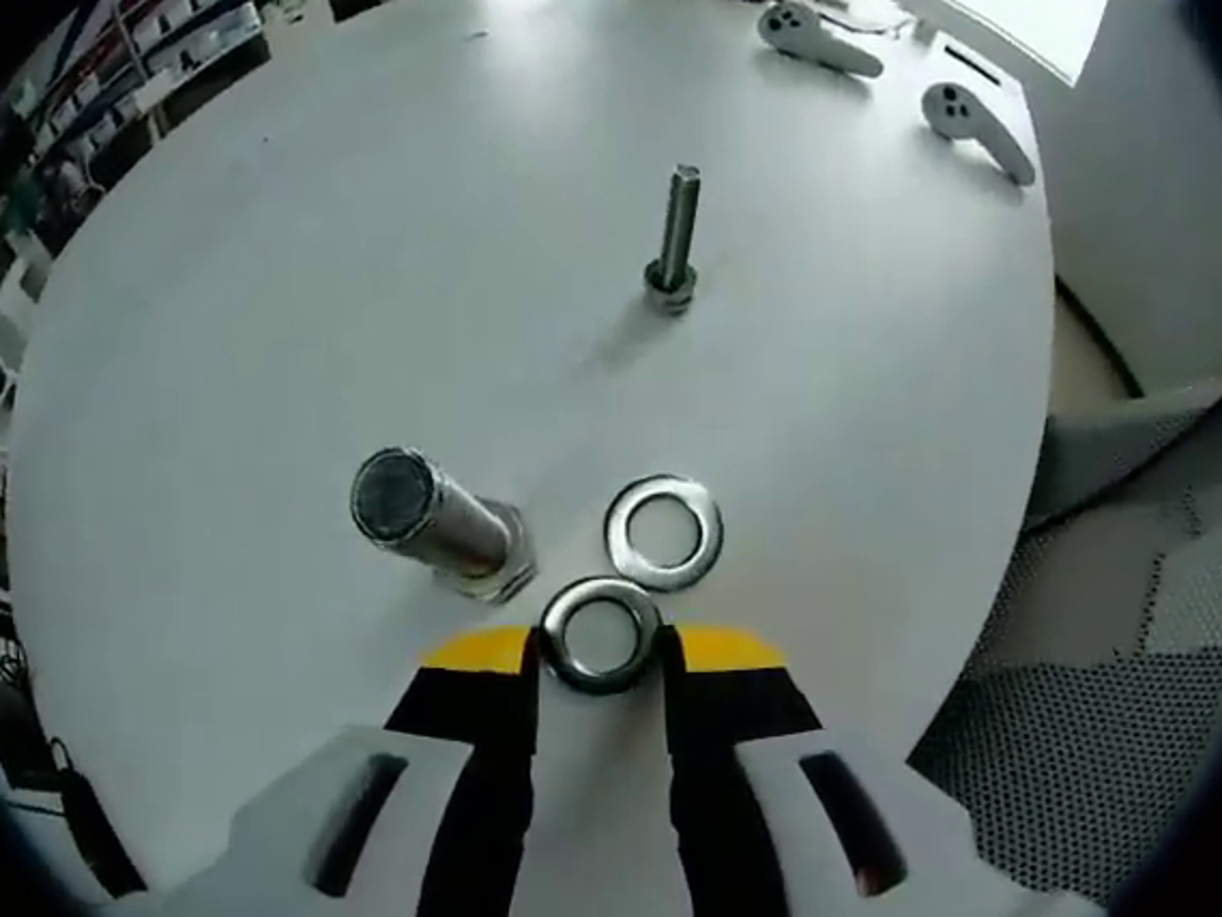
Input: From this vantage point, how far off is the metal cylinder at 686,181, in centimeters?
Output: 11.8cm
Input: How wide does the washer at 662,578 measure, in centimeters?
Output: 3.6cm
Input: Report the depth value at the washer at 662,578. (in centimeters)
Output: 13.0cm
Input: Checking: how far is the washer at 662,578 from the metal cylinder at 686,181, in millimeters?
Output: 118mm
